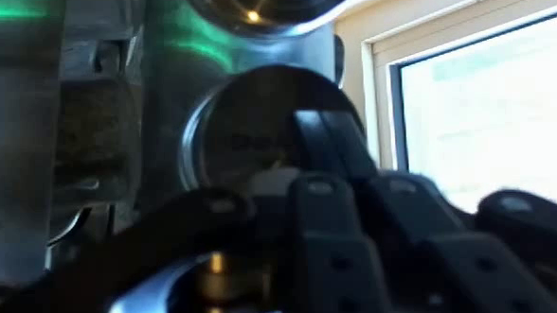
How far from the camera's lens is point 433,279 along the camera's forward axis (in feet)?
0.348

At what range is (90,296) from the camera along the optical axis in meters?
0.096

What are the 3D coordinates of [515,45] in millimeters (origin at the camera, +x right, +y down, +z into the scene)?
(193, -92, 593)

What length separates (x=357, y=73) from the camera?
2.241 feet

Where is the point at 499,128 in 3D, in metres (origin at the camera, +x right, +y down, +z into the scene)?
(0.181, -0.025, 0.603)

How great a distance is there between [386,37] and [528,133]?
15.9cm

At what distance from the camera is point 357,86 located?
681 mm

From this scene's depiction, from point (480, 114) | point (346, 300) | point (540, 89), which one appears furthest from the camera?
point (480, 114)

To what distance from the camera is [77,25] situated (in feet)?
0.760

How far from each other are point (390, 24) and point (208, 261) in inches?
22.46

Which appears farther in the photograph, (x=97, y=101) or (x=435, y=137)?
(x=435, y=137)

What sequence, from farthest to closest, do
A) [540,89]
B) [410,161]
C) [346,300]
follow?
[410,161] > [540,89] > [346,300]

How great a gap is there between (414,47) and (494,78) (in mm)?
79

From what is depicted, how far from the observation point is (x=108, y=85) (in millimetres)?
220

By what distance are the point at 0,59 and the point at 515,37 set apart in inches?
19.13

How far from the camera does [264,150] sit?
171 millimetres

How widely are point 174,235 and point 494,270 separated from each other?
0.047 metres

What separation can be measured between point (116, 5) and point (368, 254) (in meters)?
0.165

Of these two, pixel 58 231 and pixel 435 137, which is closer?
pixel 58 231

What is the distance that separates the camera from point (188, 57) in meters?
0.209

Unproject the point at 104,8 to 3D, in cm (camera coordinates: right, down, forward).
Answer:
(-6.1, -5.2, 23.7)

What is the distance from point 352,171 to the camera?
0.142 m

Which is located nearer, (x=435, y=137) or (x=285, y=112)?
(x=285, y=112)
